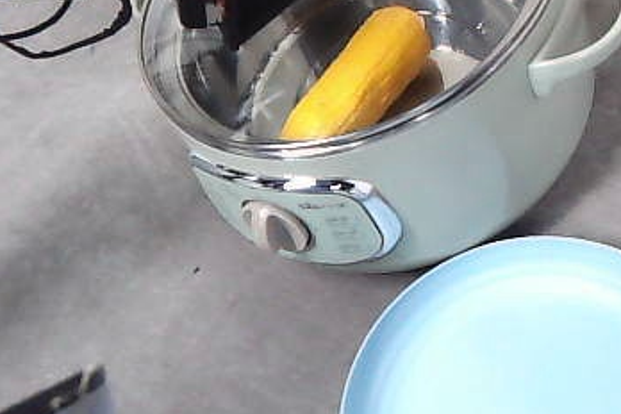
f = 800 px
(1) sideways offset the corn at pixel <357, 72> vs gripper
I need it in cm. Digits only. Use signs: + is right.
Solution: -2.1
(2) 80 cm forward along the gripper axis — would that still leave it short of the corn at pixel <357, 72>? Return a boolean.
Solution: False
